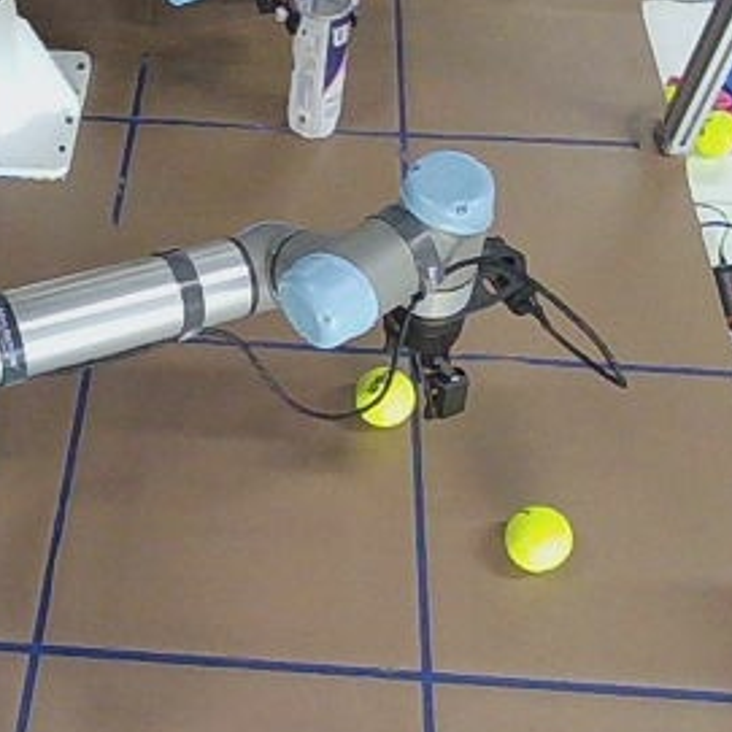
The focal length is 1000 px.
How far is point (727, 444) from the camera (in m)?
1.159
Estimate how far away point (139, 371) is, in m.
1.222
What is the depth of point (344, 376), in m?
1.214
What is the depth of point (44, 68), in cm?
141.0
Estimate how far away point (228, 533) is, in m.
1.093
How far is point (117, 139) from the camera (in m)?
1.453
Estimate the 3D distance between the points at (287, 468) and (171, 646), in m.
0.243
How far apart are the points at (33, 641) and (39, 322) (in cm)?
38.5
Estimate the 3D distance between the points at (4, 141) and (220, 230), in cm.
35.1
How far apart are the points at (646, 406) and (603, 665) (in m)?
0.335
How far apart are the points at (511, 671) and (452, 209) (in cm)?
49.4
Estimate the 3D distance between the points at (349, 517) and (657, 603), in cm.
33.3
